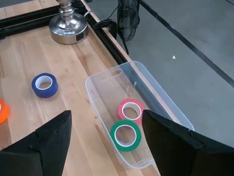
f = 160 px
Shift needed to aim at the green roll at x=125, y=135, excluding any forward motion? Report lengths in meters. 0.055 right; 0.155 down
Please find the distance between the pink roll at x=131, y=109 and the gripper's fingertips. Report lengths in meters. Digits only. 0.269
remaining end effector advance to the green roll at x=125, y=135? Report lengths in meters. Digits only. 0.184
